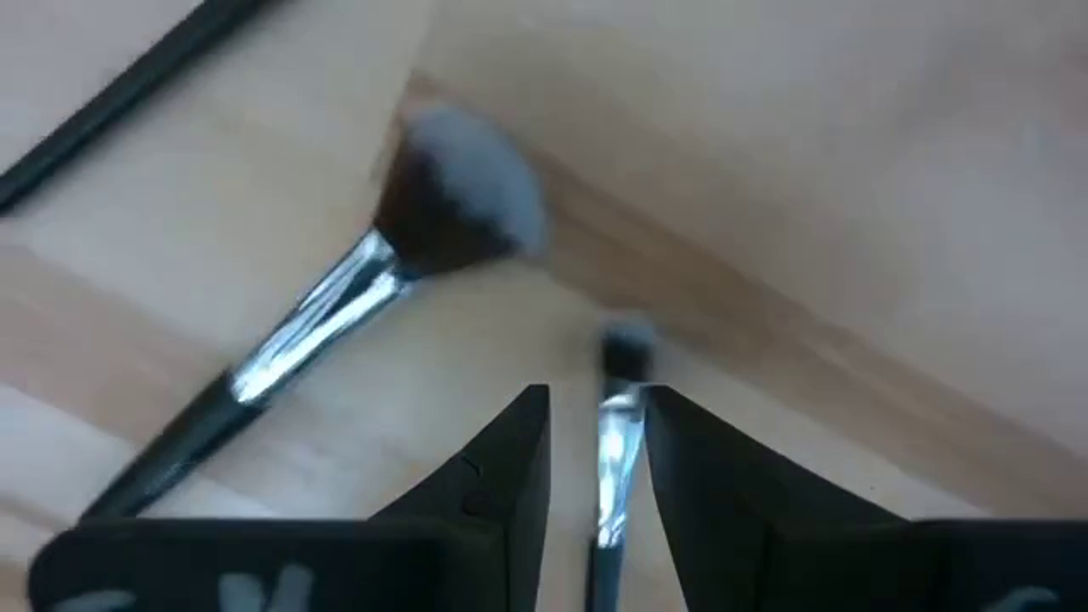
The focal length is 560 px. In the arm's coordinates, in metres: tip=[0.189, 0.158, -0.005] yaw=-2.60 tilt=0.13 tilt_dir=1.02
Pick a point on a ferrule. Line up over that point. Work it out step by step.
Ferrule: pixel (616, 432)
Going straight down, the gripper lands at: (601, 368)
Error right in the picture: about 0.004 m
Error up in the picture: about -0.014 m
Picture right, in the arm's axes = (cos(yaw), sin(yaw)) = (cos(-2.60), sin(-2.60)) = (-0.857, -0.516)
Picture up, in the arm's axes = (-sin(yaw), cos(yaw)) = (0.516, -0.857)
Move = error right * picture right + error up * picture up = 0.004 * (-0.857, -0.516) + (-0.014) * (0.516, -0.857) = (-0.011, 0.010) m
Target = tip + move = (0.189, 0.158) + (-0.011, 0.010) = (0.178, 0.168) m
Distance to move = sqrt((-0.011)^2 + 0.010^2) = 0.015 m
Lined up to begin with (within 0.02 m)? 0.015 < 0.02, so yes
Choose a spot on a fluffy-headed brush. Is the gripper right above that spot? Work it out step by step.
Fluffy-headed brush: pixel (446, 201)
Going straight down, the gripper lands at: (601, 368)
Error right in the picture: about -0.032 m
Error up in the picture: about 0.037 m
Picture right, in the arm's axes = (cos(yaw), sin(yaw)) = (cos(-2.60), sin(-2.60)) = (-0.857, -0.516)
Picture up, in the arm's axes = (-sin(yaw), cos(yaw)) = (0.516, -0.857)
Move = error right * picture right + error up * picture up = -0.032 * (-0.857, -0.516) + 0.037 * (0.516, -0.857) = (0.047, -0.015) m
Target = tip + move = (0.189, 0.158) + (0.047, -0.015) = (0.236, 0.143) m
Distance to move = sqrt(0.047^2 + (-0.015)^2) = 0.049 m
Lined up (within 0.02 m)? 0.049 >= 0.02, so no
